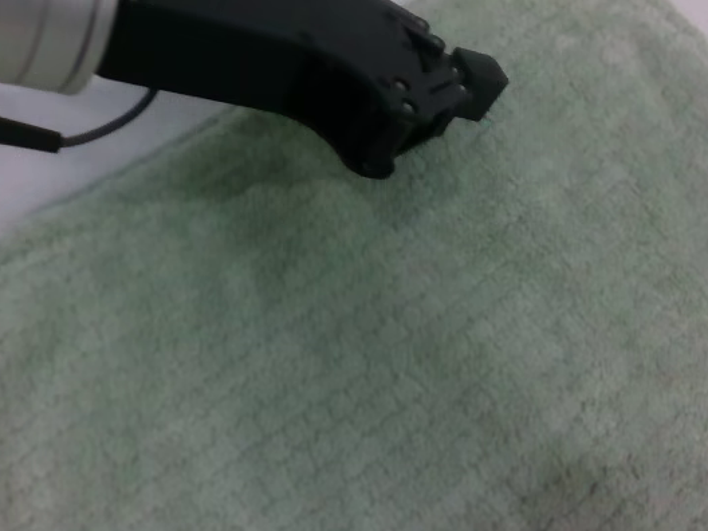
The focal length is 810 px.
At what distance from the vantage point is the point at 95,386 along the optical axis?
9.95 inches

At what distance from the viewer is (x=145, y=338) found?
0.855 ft

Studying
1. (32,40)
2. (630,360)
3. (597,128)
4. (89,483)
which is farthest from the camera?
(597,128)

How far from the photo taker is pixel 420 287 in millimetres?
277

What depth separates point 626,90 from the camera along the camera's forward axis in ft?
1.044

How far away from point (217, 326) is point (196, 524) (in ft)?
0.202

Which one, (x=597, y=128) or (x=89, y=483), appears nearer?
(x=89, y=483)

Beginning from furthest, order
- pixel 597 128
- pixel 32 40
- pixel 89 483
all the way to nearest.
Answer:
1. pixel 597 128
2. pixel 89 483
3. pixel 32 40

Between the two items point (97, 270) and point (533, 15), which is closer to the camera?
point (97, 270)

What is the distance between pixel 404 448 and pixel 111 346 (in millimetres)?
98

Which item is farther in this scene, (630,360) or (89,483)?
(630,360)

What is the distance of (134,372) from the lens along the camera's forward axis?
256 mm

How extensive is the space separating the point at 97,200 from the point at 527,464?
0.166 metres

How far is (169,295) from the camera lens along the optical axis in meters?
0.268

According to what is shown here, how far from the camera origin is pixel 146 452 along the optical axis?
0.246 meters

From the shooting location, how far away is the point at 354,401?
259mm

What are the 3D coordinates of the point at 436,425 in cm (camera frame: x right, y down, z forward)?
(2.6, 5.0, 25.8)

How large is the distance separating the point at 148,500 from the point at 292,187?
11.5cm

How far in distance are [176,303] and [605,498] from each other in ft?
0.485

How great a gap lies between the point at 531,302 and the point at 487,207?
0.038 meters

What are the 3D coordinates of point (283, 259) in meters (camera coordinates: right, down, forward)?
(-0.024, -0.002, 0.277)

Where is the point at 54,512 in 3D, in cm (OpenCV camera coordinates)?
(-8.7, 7.2, 23.7)

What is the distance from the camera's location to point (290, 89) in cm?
24.1
